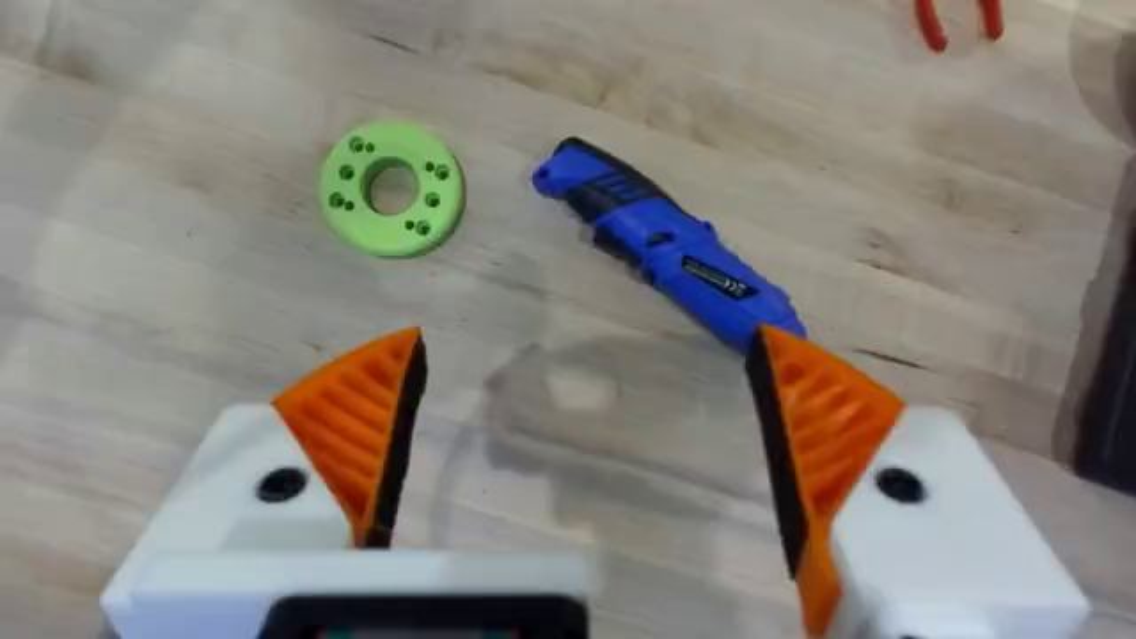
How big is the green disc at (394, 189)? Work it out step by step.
Physical size ~ 9.1 cm
Edge pixels: (320, 189), (464, 189)
Size in pixels = 464 - 320 = 144 px
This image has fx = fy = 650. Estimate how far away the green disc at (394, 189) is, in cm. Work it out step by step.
Distance from the camera = focal length * physical size / size in pixels = 650 * 9.1 / 144 = 41.1 cm
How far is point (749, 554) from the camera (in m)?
0.435
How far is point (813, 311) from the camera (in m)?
0.448
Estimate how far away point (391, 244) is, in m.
0.413
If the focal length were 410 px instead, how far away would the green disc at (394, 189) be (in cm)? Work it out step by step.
Distance from the camera = focal length * physical size / size in pixels = 410 * 9.1 / 144 = 25.9 cm
